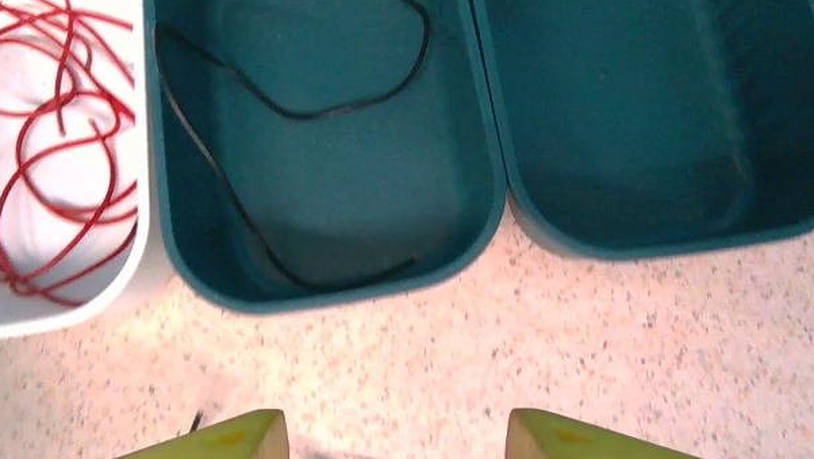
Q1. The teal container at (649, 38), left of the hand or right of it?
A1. Should be right.

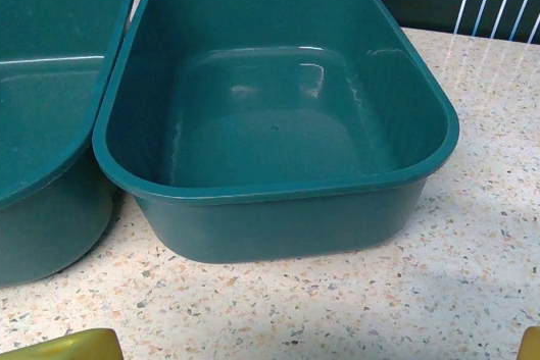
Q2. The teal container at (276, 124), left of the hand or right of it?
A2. Should be left.

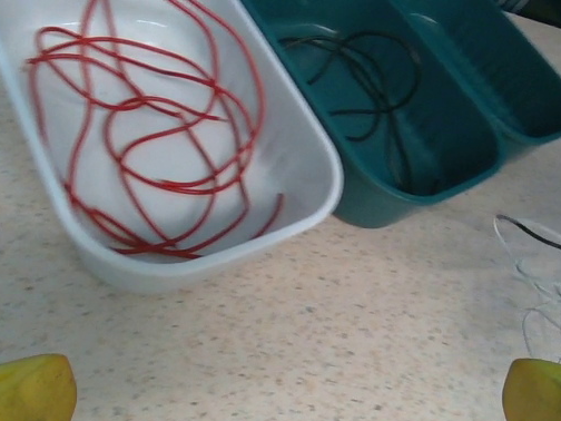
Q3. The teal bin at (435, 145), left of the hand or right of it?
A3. Should be right.

